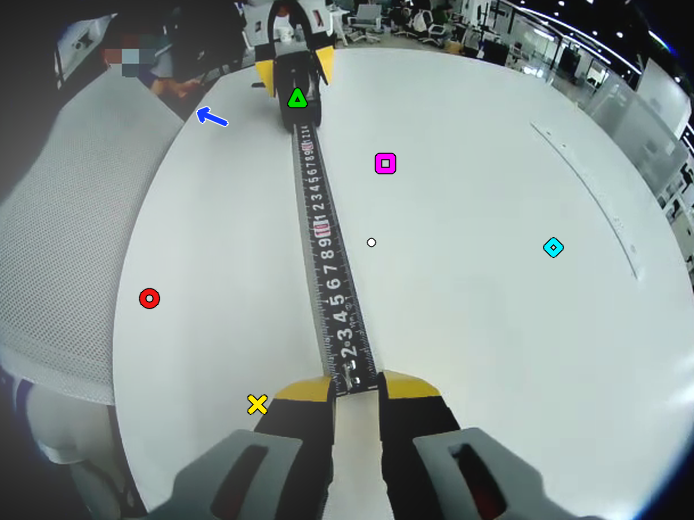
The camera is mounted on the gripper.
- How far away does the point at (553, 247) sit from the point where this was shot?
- Around 6.3 inches.
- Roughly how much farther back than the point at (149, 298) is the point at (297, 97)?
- Around 1.9 inches.
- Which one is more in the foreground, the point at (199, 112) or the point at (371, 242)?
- The point at (371, 242).
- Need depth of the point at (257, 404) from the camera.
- Around 4.7 inches.
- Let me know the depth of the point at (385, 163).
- Around 8.2 inches.
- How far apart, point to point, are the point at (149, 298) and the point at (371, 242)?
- Around 7.4 inches.
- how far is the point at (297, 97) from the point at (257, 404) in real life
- Around 10.3 inches.
